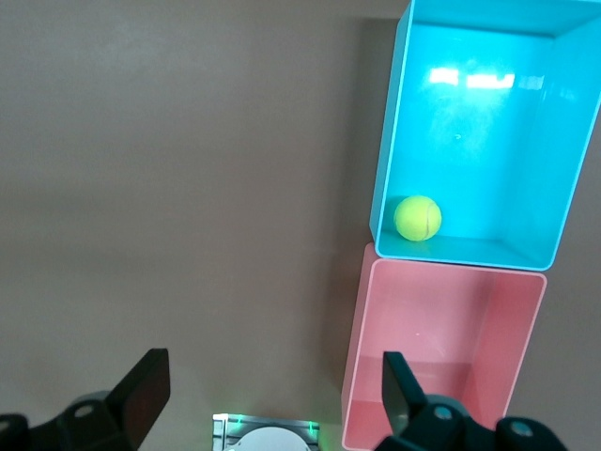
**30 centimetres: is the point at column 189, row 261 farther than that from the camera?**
yes

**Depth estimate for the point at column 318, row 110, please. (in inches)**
It's roughly 20.4 inches from the lens.

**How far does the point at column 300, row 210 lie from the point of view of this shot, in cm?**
The camera is 55.7 centimetres from the point at column 300, row 210.

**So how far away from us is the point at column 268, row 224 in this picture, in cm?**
I'd say 56.2 centimetres.

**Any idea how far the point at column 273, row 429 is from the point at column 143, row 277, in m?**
Estimated: 0.358 metres.

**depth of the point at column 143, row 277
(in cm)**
58.4 centimetres from the camera.

